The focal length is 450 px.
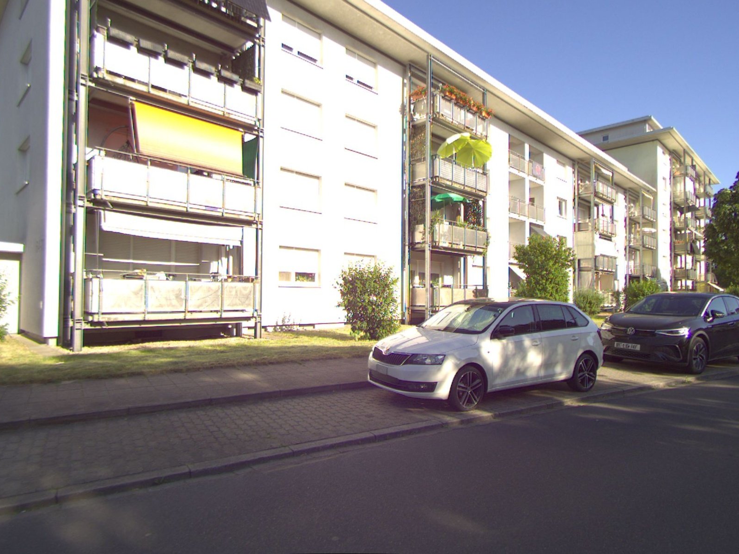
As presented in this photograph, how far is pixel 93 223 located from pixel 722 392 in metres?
14.3

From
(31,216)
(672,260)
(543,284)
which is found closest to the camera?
(31,216)

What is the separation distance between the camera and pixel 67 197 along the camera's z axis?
1107 cm

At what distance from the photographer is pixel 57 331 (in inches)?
427

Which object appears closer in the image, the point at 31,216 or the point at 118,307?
the point at 118,307

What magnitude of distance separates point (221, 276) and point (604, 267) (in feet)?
111

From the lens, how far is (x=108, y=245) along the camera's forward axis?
41.1 feet

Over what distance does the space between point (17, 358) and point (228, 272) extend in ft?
22.2

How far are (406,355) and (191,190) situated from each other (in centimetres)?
851

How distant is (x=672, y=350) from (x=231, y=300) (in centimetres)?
1056

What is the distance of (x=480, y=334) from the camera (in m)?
6.47

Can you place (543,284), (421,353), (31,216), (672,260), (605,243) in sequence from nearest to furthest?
1. (421,353)
2. (31,216)
3. (543,284)
4. (605,243)
5. (672,260)

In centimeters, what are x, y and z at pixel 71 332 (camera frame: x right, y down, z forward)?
(-797, 141, 1176)

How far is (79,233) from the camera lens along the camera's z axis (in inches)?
406

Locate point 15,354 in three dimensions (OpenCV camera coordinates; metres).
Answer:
(-6.99, 1.47, 8.63)

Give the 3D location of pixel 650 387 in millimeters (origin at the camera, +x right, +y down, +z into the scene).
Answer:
(4816, 1834, 8068)

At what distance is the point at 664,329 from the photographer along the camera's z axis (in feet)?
31.4

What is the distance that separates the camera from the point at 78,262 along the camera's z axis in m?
10.3

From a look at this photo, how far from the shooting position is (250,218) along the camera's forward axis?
44.3ft

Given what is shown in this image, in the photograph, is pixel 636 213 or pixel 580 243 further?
pixel 636 213

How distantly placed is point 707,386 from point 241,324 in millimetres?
12354

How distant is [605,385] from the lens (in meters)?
7.99

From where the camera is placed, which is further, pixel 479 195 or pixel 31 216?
pixel 479 195
